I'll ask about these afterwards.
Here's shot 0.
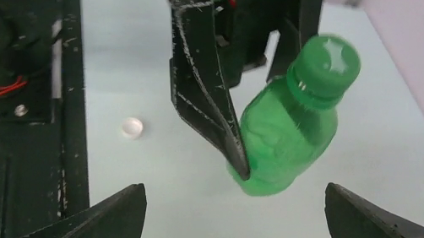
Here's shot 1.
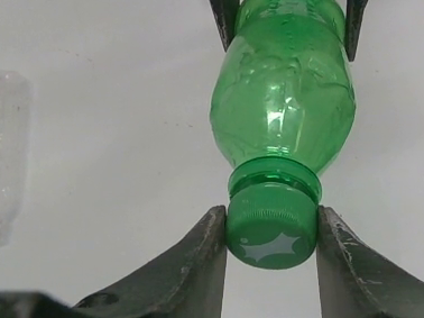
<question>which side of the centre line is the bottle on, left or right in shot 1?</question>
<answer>Right</answer>
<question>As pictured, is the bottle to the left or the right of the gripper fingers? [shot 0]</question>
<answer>Right</answer>
